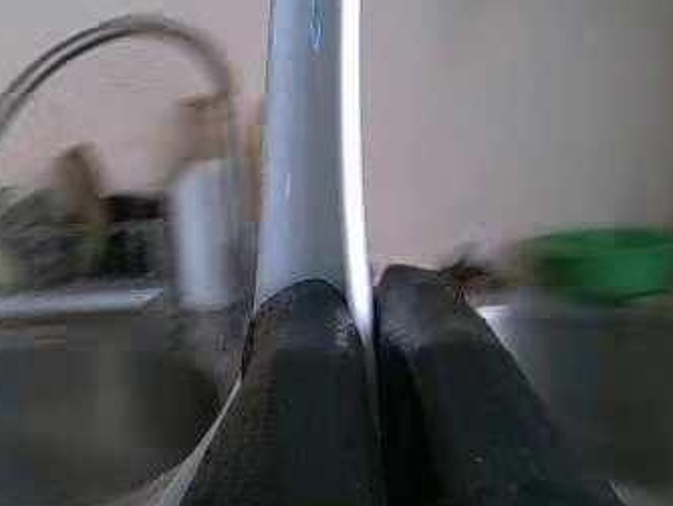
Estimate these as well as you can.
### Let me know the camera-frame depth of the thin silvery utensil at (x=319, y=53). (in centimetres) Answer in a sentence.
Along the camera's viewing axis, the thin silvery utensil at (x=319, y=53) is 10.0 cm out.

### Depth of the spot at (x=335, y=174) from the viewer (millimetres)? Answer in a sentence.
The spot at (x=335, y=174) lies at roughly 100 mm from the camera.

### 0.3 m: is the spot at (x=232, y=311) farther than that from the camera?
yes

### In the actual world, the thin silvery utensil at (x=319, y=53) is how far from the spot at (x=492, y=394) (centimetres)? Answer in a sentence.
Measured point to point, the thin silvery utensil at (x=319, y=53) and the spot at (x=492, y=394) are 5.1 cm apart.

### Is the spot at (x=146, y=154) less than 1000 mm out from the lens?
yes

